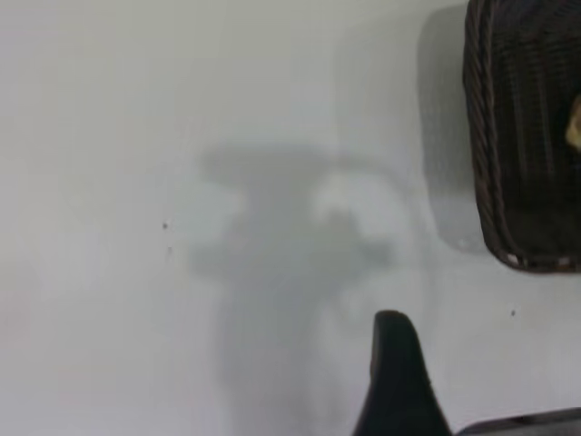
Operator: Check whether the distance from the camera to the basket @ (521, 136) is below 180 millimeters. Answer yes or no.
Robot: No
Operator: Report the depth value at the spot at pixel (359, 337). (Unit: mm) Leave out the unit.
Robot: 460
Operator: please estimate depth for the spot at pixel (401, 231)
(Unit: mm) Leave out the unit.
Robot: 454
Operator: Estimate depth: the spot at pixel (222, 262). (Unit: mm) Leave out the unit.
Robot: 458
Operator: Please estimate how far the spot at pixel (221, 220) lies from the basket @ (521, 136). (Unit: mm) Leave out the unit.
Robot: 245
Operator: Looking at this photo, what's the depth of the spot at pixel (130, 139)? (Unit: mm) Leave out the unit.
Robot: 450
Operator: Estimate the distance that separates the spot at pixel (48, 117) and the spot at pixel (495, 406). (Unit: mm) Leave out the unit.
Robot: 433
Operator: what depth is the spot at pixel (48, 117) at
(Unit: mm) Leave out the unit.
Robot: 449
